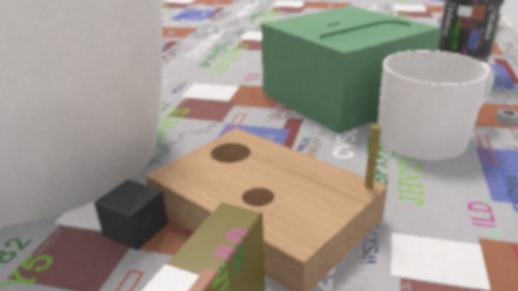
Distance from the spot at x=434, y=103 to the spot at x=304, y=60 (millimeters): 121 millimeters
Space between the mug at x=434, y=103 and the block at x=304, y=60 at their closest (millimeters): 8 millimeters
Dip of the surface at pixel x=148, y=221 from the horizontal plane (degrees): 90 deg
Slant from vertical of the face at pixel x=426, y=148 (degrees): 4 deg
